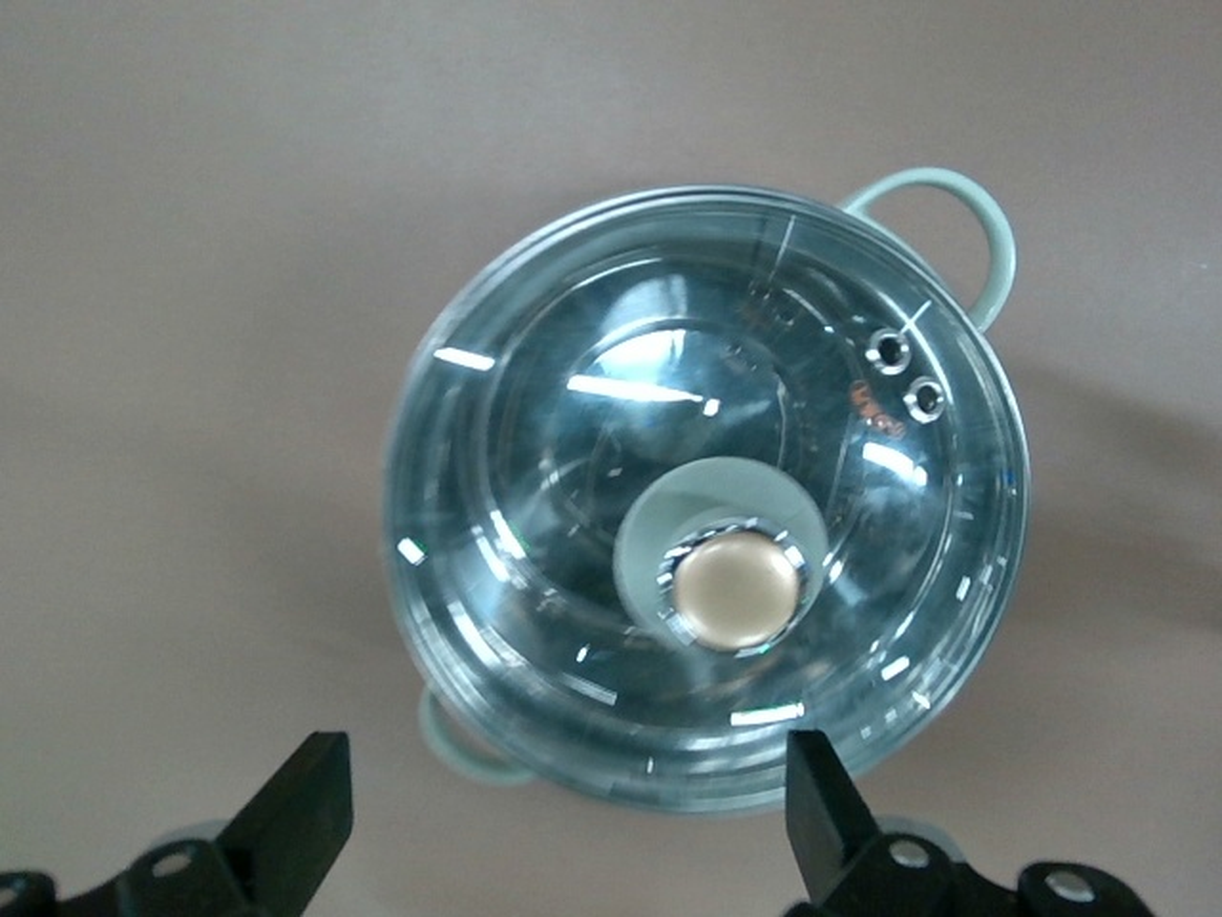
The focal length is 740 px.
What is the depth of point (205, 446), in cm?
39.7
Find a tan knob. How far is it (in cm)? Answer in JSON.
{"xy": [732, 591], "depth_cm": 21.9}
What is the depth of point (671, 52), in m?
0.36
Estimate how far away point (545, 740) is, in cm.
28.9
